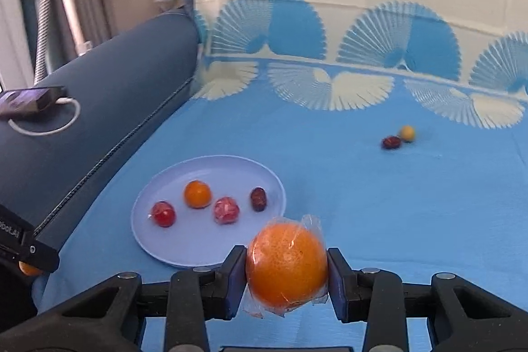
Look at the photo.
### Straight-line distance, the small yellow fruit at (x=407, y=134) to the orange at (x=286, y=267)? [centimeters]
approx. 47.4 centimeters

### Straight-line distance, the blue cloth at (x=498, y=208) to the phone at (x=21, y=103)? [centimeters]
approx. 69.8 centimeters

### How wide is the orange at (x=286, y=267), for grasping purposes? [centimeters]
approx. 3.0 centimeters

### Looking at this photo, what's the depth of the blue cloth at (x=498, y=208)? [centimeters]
approx. 41.3 centimeters

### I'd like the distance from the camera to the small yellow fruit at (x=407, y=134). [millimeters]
approx. 534 millimeters

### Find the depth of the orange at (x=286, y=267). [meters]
approx. 0.116 meters

